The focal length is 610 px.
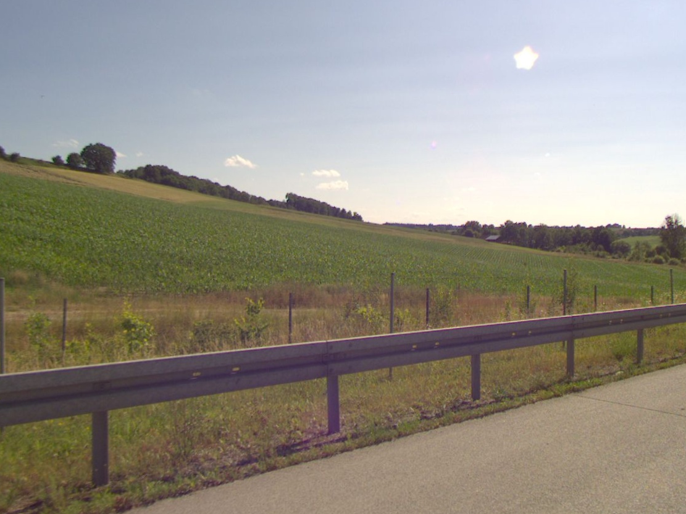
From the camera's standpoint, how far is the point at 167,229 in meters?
62.5

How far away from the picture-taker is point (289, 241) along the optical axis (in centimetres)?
6990

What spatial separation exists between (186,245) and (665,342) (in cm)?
4511

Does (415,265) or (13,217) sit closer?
(13,217)

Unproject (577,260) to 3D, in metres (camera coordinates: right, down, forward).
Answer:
(8.70, 0.11, 22.49)

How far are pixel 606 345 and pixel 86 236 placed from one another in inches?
1729

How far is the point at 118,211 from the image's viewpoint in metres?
70.1

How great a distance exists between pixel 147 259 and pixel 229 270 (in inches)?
215

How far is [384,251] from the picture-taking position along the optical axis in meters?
78.9

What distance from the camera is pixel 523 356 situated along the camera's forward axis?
10857 millimetres

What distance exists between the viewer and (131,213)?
71402mm

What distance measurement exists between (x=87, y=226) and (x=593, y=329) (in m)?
53.2

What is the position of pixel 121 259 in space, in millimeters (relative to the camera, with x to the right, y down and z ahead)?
(-13746, 150, 38517)

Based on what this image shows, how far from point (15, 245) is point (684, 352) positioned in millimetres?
40692

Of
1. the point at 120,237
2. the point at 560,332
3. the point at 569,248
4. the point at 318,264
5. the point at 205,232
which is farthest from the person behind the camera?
the point at 205,232

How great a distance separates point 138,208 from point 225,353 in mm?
72537

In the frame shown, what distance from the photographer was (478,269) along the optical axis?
75.5 m

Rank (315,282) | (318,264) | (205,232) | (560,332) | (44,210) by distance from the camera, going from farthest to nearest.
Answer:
(205,232) > (44,210) > (318,264) > (315,282) > (560,332)

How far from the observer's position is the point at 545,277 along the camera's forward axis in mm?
77532

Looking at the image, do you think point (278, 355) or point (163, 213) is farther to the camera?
point (163, 213)

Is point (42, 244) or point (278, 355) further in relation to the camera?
point (42, 244)

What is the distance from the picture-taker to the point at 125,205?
256 feet

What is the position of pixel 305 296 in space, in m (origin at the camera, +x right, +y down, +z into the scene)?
(-2.04, 2.09, 33.45)
